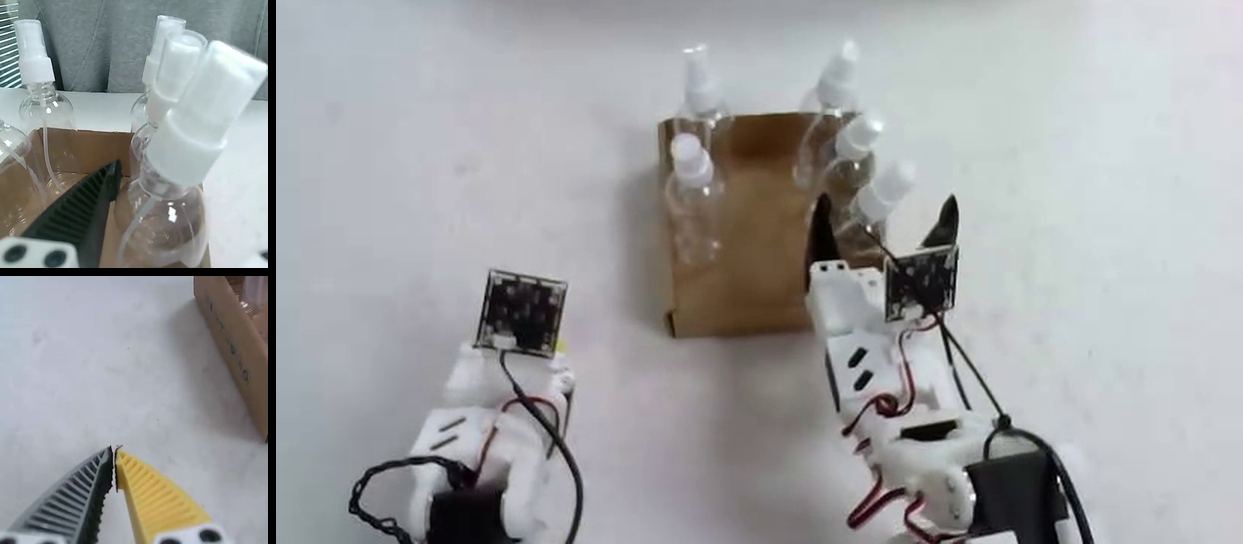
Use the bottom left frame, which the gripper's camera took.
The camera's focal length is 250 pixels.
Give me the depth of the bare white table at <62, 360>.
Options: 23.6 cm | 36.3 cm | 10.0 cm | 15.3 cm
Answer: 23.6 cm
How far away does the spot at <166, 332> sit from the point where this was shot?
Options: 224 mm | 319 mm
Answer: 224 mm
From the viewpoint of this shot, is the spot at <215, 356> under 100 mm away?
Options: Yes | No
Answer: No
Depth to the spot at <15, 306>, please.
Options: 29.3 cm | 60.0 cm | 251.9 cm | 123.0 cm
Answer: 29.3 cm
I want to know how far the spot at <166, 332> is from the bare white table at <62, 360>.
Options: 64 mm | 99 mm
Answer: 99 mm
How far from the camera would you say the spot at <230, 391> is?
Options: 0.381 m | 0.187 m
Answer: 0.187 m
